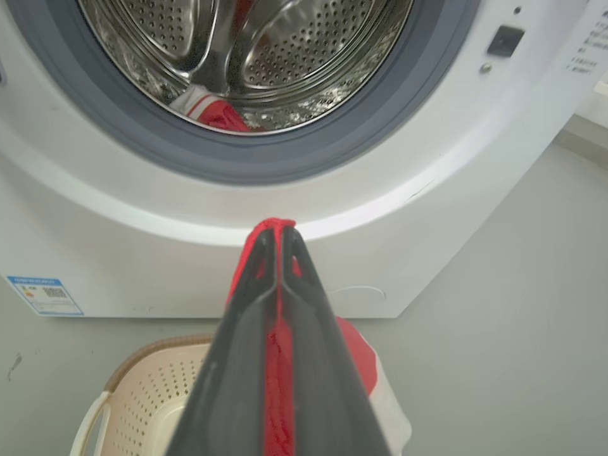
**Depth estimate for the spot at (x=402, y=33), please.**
about 0.289 meters

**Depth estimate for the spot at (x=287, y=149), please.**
about 0.339 meters

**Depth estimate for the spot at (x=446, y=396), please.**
about 0.534 meters

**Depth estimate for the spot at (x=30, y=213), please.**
about 0.304 meters

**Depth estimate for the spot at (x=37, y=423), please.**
about 0.396 meters

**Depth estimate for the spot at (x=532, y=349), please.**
about 0.627 meters

